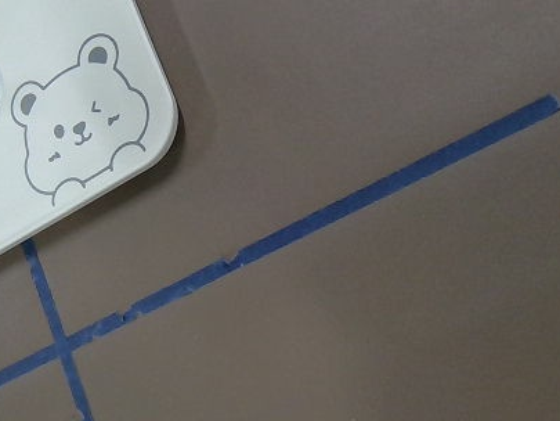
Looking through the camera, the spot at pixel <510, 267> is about 12.7 inches away.
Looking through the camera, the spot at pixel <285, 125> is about 14.6 inches away.
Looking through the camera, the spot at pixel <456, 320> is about 13.0 inches away.
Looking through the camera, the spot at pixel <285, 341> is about 14.1 inches away.
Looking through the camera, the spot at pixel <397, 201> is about 13.6 inches away.
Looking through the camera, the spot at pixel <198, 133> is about 15.3 inches away.
